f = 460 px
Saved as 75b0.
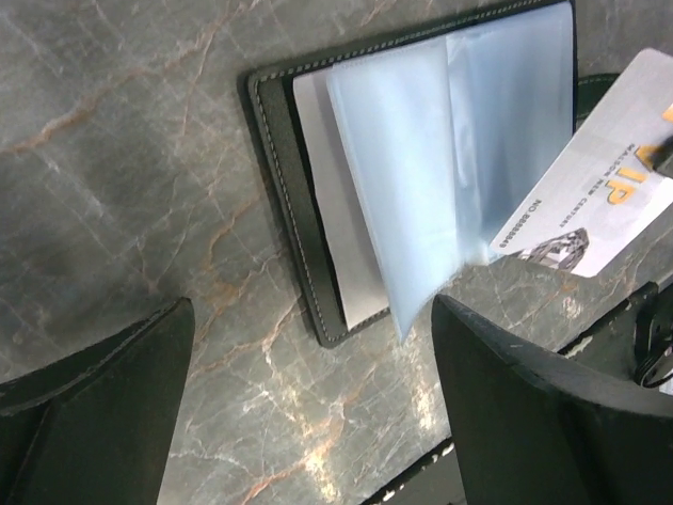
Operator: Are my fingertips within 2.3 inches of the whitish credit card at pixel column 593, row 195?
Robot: nope
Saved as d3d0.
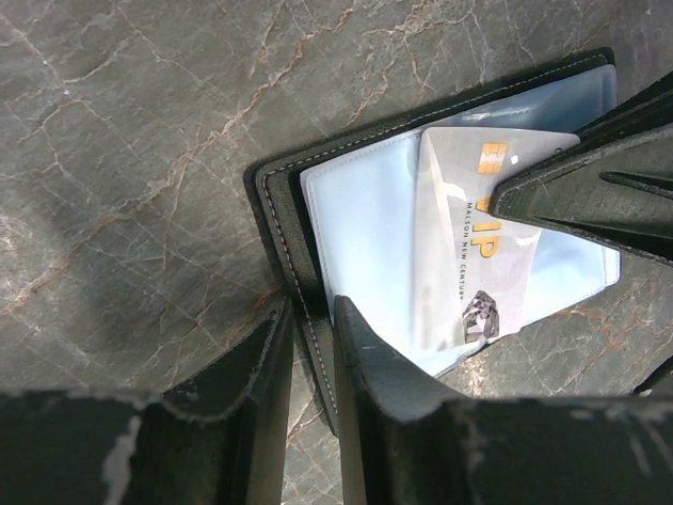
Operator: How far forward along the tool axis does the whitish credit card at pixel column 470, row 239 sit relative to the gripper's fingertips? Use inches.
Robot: roughly 1.2 inches
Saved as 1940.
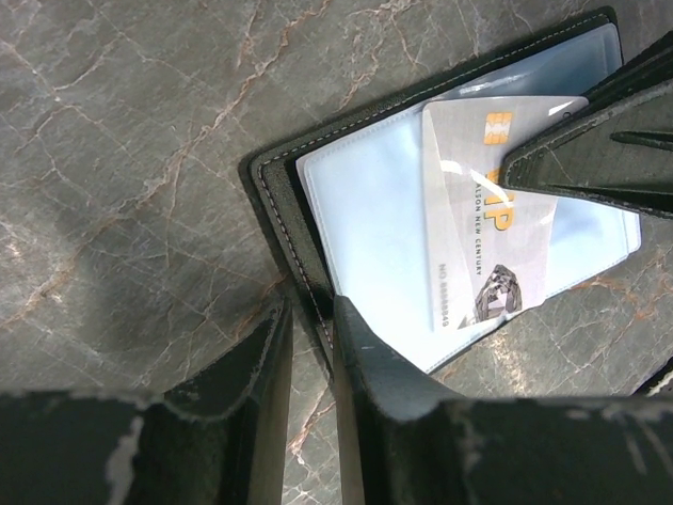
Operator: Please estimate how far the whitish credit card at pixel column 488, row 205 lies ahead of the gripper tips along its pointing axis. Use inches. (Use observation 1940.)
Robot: roughly 1.5 inches
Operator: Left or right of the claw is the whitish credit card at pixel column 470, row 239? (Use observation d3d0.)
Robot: right
